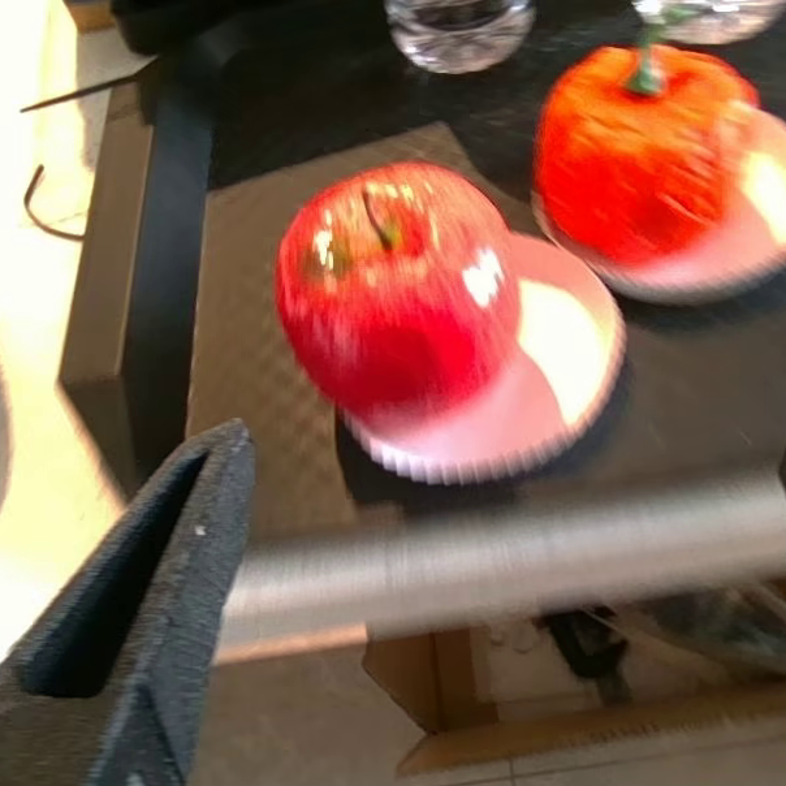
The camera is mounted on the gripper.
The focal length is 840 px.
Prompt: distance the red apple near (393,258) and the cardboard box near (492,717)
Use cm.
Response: 76.7cm

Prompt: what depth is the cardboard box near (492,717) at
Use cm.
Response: 92.9cm

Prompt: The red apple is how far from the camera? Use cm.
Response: 24.6cm

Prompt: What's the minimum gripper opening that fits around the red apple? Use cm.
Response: 7.3cm

